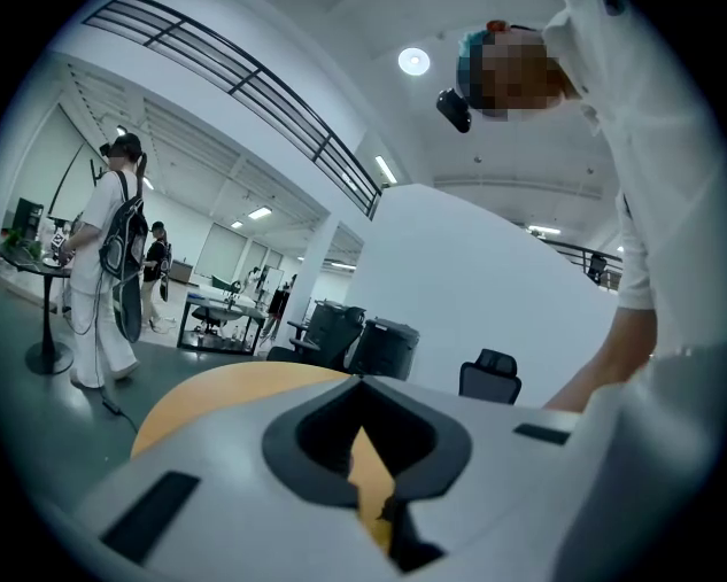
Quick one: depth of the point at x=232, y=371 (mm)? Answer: Somewhere near 468 mm.
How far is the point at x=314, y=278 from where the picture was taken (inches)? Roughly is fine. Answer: I'd estimate 98 in.
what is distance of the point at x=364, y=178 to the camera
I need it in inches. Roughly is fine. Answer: Around 120 in.
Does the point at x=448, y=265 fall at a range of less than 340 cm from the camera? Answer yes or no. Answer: yes
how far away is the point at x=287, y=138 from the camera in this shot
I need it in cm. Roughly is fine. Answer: Roughly 165 cm.
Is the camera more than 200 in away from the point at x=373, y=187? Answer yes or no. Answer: no
